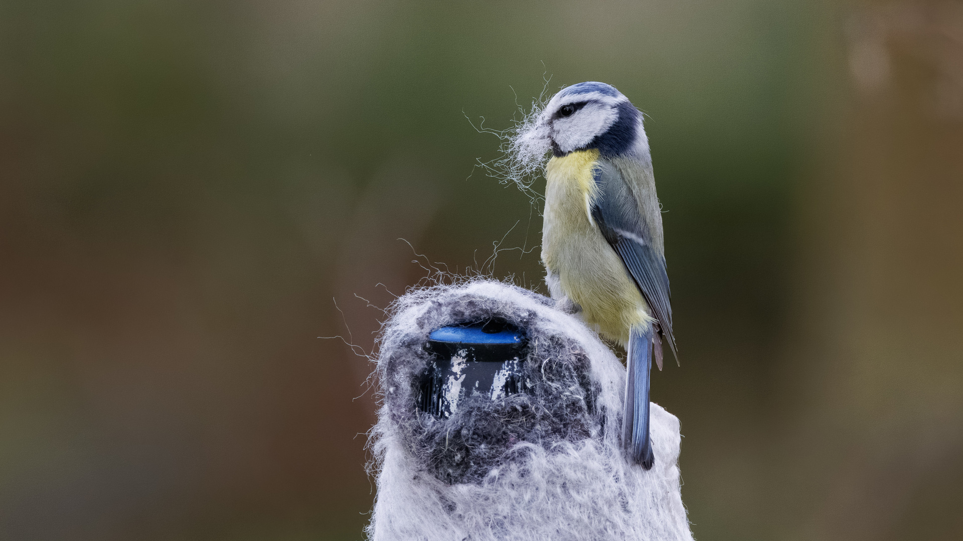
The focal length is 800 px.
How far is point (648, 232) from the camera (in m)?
0.261
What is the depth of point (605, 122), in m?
0.258
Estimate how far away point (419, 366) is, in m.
0.189
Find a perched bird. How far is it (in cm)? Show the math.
Pixel: (606, 232)
Edge pixels: (574, 85), (652, 463)
Apparent size = √((652 - 574)² + (463 - 85)²) = 386 px
True size ≈ 12.2 cm
Distance = focal length · true size / apparent size = 800 · 12.2 / 386 = 25.3 cm
